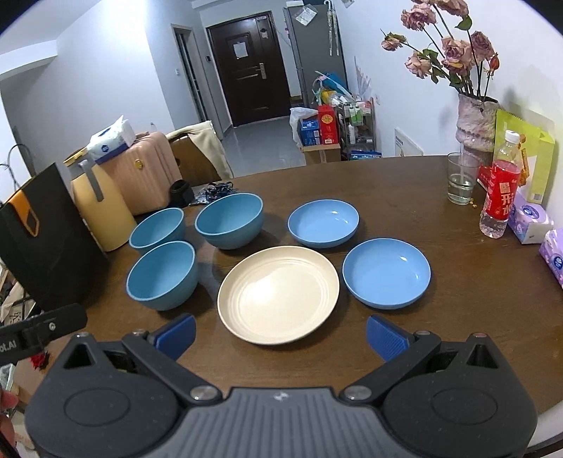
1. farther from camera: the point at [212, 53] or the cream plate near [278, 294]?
The point at [212, 53] is the more distant one.
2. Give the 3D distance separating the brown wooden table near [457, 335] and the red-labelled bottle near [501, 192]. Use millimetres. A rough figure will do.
Straight line: 282 millimeters.
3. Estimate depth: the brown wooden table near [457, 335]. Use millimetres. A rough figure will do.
The depth is 305 millimeters.
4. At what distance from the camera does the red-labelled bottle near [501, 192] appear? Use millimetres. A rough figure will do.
The camera is 347 millimeters from the red-labelled bottle near [501, 192].
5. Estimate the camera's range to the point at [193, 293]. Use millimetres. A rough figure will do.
The point at [193, 293] sits about 478 millimeters away.
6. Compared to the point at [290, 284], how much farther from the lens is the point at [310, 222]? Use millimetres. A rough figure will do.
Around 119 millimeters, I think.
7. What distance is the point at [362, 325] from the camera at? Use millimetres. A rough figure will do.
Around 362 millimeters.
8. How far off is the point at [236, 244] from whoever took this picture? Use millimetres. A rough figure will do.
It's roughly 509 millimeters from the lens.
